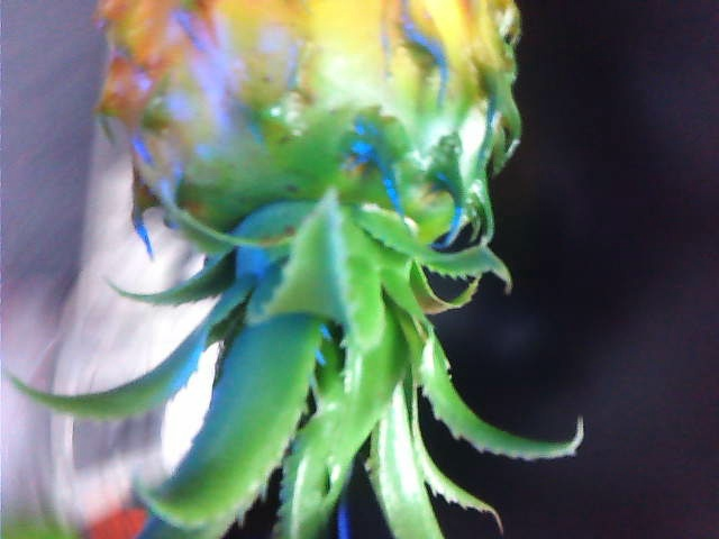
Along the camera's viewing axis, the pineapple at pixel (327, 147) is 10.1 centimetres out.
The spot at (103, 53) sits 32.5 centimetres from the camera.
Along the camera's viewing axis, the spot at (653, 316) is 28.6 centimetres out.
The spot at (26, 477) has a depth from the camera of 35.3 centimetres.
